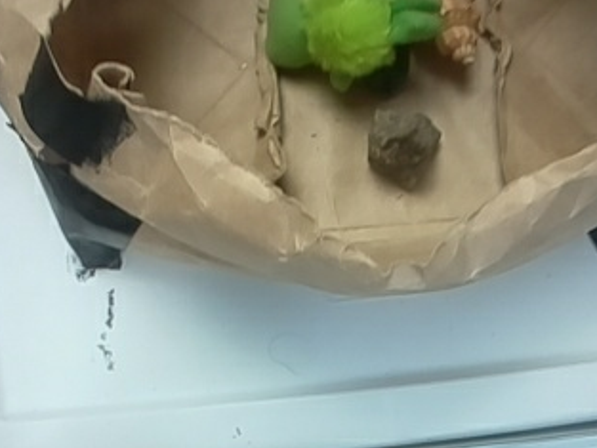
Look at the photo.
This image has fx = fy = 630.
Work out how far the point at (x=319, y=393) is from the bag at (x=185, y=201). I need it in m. 0.15 m
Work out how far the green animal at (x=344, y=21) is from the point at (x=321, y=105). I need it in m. 0.05 m
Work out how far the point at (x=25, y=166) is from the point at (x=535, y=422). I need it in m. 0.27 m
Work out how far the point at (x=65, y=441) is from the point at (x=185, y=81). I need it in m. 0.18 m
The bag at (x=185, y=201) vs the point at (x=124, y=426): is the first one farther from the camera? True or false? False
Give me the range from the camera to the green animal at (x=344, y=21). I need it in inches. 10 in
